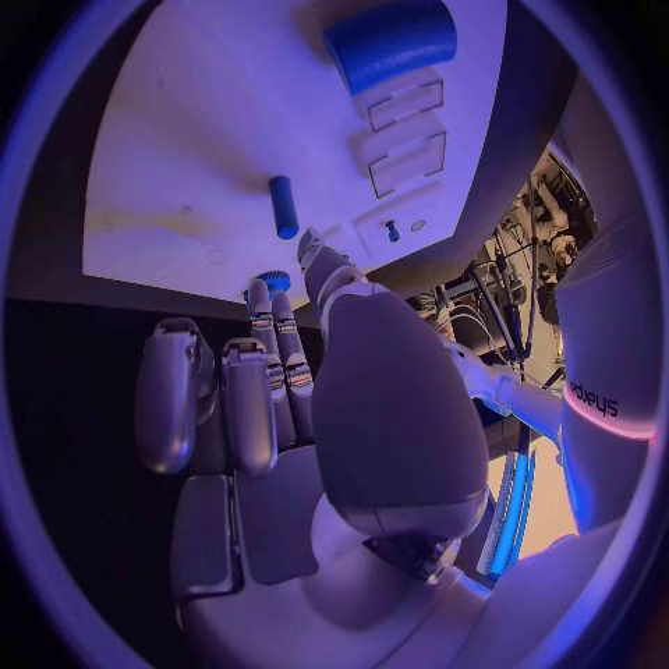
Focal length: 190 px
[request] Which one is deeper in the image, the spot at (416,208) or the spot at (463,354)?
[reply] spot at (463,354)
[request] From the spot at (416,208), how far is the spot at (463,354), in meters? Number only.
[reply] 0.305
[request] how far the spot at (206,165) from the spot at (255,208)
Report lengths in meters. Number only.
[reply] 0.057
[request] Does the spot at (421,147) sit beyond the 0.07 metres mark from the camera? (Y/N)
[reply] Y
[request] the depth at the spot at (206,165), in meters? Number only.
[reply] 0.093
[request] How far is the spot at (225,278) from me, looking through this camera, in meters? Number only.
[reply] 0.223
